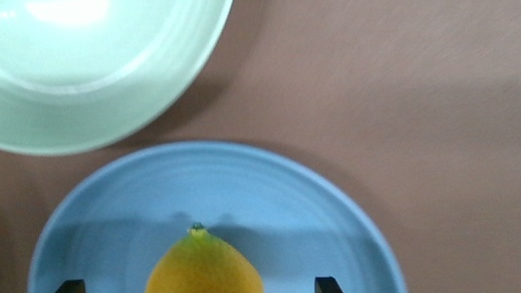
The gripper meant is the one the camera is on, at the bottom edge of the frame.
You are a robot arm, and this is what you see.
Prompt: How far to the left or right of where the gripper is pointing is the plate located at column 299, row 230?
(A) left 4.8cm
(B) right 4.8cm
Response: (B)

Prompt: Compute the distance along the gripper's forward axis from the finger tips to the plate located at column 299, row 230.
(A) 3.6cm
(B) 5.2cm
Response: (A)

